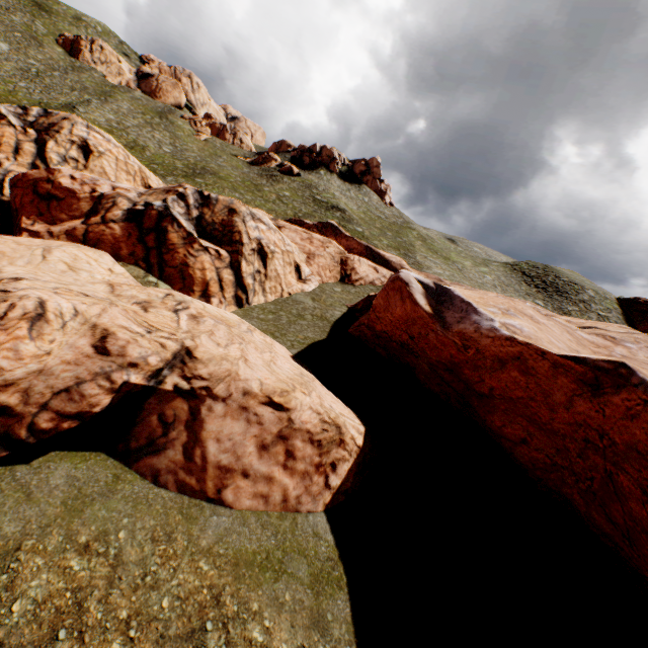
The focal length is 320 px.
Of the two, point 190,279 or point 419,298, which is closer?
point 419,298

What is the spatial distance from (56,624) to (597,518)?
16.8 meters

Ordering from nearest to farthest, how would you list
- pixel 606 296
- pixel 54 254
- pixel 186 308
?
1. pixel 186 308
2. pixel 54 254
3. pixel 606 296

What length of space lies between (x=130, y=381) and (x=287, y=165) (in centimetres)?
6140

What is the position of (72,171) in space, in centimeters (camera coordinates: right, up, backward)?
(-1542, 934, -1986)

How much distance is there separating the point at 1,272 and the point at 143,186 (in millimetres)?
19685

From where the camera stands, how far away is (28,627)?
682 centimetres

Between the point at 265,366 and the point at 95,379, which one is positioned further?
the point at 265,366

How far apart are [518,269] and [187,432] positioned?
58.3 meters

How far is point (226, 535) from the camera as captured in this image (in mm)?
9492

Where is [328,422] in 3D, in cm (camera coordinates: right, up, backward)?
(17, -369, -1210)

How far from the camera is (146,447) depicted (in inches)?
413

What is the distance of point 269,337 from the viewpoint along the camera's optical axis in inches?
712

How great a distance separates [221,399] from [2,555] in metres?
6.10

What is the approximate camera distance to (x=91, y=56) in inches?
2618

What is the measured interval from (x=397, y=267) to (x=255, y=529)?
3101 centimetres

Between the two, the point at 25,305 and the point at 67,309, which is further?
the point at 67,309

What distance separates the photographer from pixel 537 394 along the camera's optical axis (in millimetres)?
12883

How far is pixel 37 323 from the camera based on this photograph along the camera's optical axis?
32.7ft

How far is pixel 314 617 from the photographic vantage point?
835 cm

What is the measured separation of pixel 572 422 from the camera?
12.0 metres

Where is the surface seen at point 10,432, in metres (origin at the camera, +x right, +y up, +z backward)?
(-8.82, -3.06, -9.12)

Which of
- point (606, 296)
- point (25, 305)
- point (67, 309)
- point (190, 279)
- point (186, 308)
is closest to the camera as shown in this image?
point (25, 305)
